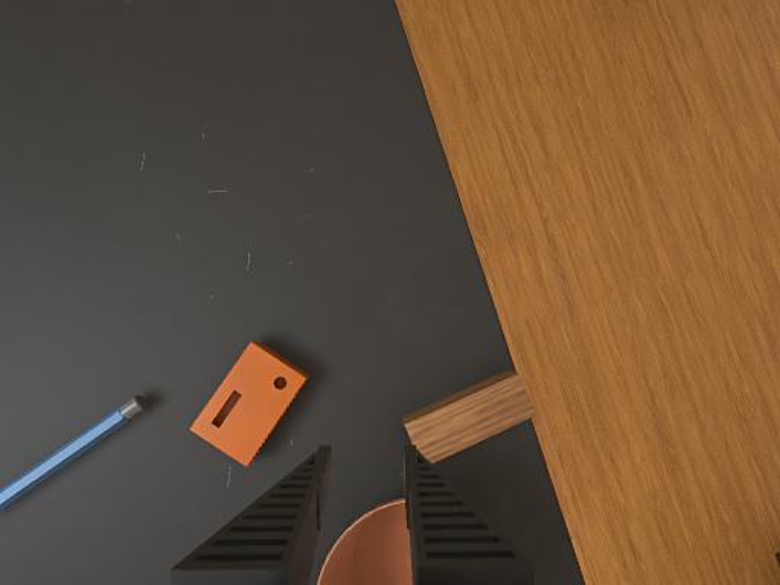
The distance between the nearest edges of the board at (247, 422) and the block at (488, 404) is 68 mm.
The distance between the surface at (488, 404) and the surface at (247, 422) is 152 mm.
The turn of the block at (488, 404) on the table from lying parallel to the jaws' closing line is 22°.
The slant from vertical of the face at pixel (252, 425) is 90°.
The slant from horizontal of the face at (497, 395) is 0°.
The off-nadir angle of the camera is 6°.
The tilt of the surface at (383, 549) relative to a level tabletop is 0°.
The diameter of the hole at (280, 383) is 8 mm.
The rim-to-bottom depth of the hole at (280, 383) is 8 mm.
